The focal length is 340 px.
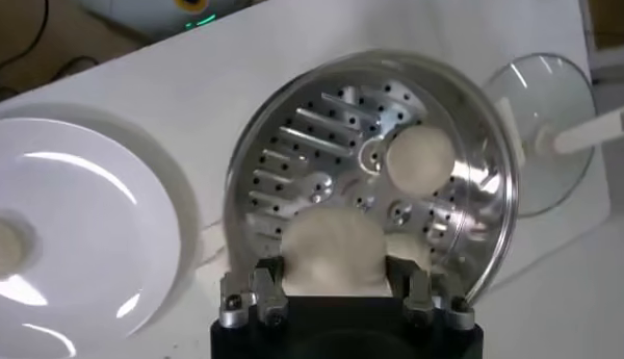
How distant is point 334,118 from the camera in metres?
0.364

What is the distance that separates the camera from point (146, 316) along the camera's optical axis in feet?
1.580

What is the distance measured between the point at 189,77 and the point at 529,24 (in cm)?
55.9

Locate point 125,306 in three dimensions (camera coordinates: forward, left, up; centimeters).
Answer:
(48.3, 26.5, -18.0)

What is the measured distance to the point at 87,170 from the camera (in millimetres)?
440

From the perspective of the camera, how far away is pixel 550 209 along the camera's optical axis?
0.640 metres

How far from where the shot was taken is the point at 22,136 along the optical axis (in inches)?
16.12

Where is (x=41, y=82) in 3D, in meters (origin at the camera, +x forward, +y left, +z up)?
(1.081, 0.851, 0.303)

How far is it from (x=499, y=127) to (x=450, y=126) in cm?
7.0

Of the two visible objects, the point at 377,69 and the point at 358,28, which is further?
the point at 358,28

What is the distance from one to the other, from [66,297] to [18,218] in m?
0.122

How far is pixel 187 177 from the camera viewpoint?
48.2 cm

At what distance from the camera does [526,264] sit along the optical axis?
2.121 ft

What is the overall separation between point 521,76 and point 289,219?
0.490 m

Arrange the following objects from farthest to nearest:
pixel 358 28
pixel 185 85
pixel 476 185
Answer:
pixel 358 28 > pixel 185 85 > pixel 476 185

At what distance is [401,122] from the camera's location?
1.246 feet

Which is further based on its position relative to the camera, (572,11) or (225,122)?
(572,11)

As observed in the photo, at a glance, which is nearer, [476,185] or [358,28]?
[476,185]

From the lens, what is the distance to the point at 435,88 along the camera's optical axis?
13.97 inches

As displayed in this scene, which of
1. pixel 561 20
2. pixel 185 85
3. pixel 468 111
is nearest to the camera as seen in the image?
pixel 468 111

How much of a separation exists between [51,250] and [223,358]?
0.448m

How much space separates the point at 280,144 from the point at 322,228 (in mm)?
149

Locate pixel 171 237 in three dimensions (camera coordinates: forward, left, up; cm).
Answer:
(46.7, 19.2, -8.0)
